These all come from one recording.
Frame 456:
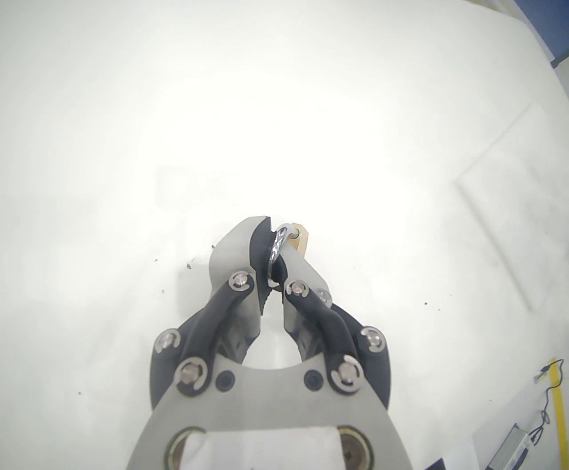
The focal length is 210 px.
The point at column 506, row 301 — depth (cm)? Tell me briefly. Depth: 41.4 centimetres.
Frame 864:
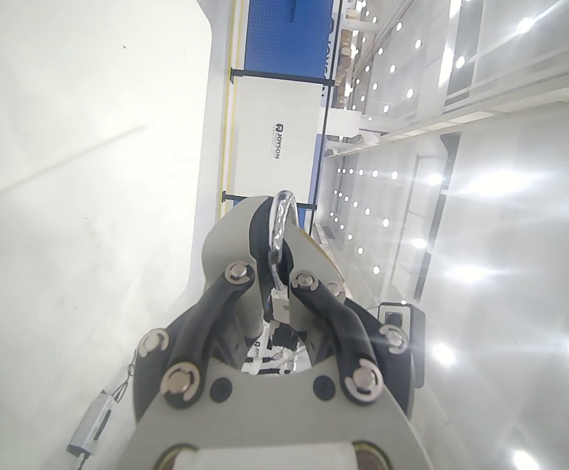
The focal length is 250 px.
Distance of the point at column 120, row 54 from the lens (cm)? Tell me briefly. 25.0 centimetres.
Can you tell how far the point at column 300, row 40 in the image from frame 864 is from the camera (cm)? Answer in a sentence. I'd estimate 251.8 centimetres.
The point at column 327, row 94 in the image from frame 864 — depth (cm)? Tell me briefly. Looks like 267.6 centimetres.
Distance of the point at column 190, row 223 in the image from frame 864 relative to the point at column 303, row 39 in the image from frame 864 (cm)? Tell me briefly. Just about 289.5 centimetres.
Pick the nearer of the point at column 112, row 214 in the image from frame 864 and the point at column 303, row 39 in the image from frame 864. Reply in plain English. Should be the point at column 112, row 214 in the image from frame 864.
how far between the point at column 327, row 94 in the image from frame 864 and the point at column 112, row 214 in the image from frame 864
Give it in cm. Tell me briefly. ~293.7 centimetres
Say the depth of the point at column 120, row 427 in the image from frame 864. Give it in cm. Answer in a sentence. It's roughly 151.8 centimetres from the lens.
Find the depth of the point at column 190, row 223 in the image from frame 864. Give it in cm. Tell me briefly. Maybe 56.8 centimetres.
